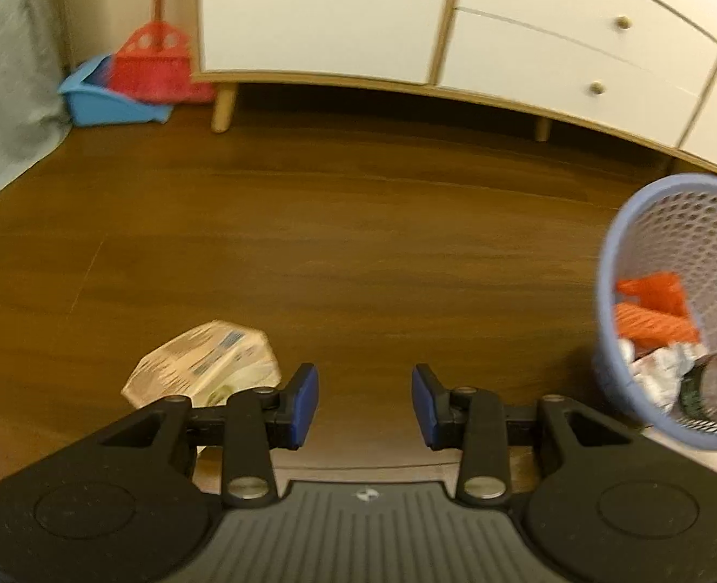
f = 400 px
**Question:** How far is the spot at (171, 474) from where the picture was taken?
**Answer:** 6.2cm

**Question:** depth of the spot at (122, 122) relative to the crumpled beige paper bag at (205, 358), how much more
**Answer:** 35.5cm

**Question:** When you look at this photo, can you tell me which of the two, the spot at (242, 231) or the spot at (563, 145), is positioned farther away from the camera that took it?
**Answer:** The spot at (563, 145)

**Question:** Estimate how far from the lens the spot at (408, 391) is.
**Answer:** 39.9cm

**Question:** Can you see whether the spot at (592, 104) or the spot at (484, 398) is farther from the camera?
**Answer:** The spot at (592, 104)

